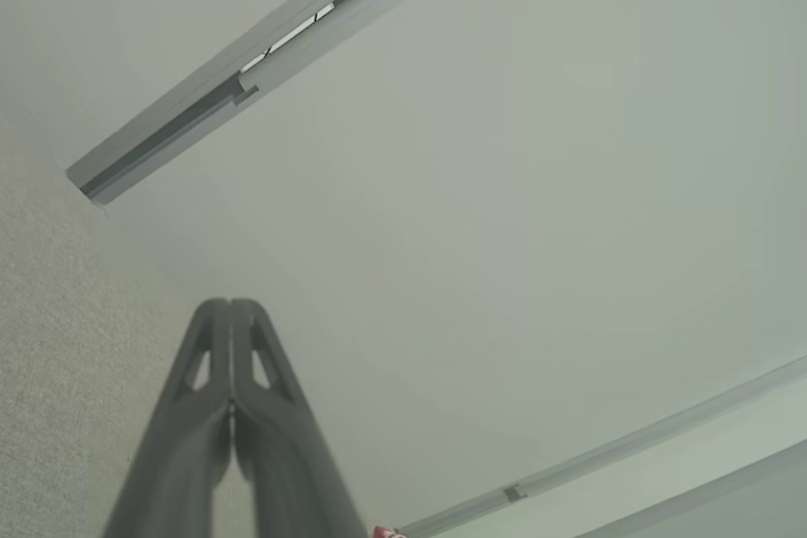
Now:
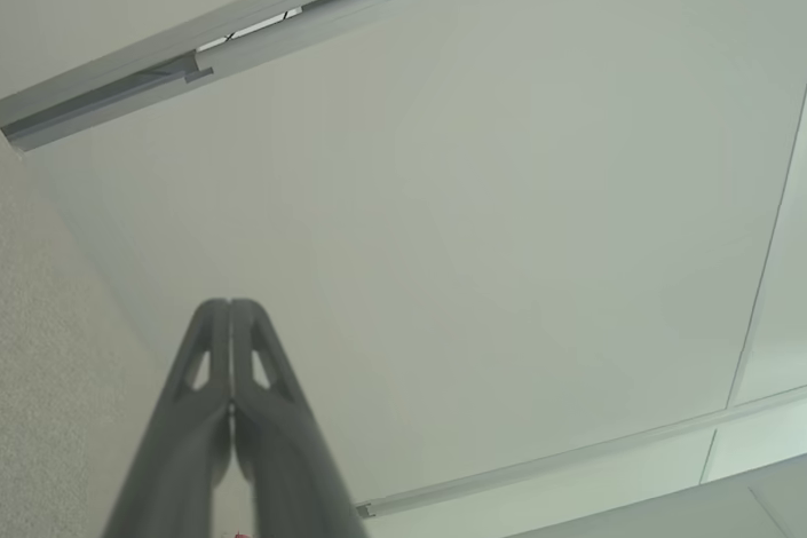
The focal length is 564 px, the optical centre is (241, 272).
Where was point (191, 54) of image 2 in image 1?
[235, 77]
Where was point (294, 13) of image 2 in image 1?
[325, 11]
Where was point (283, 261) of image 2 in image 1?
[367, 254]
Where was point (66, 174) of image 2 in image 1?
[146, 217]
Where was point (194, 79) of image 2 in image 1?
[242, 101]
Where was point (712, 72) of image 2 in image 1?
out of view
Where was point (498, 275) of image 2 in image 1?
[599, 219]
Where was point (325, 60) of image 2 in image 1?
[364, 49]
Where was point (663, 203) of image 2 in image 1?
[767, 102]
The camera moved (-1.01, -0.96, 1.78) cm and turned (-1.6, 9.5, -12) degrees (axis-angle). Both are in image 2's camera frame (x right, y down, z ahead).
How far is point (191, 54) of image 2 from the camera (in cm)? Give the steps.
Match in image 1: (235, 77)
Lens distortion: small
With the camera's turn undone = (235, 77) rotated by (1.6, -9.5, 12) degrees = (184, 51)
Disparity in x = 184 - 191 = -7 px, too small to triangulate
Depth by eye ≈ 65.6 cm
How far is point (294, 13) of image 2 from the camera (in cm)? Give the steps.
Match in image 1: (325, 11)
Lens distortion: small
With the camera's turn undone = (325, 11) rotated by (1.6, -9.5, 12) degrees = (286, 10)
Disparity in x = 286 - 294 = -8 px, too small to triangulate
Depth by eye ≈ 63.8 cm
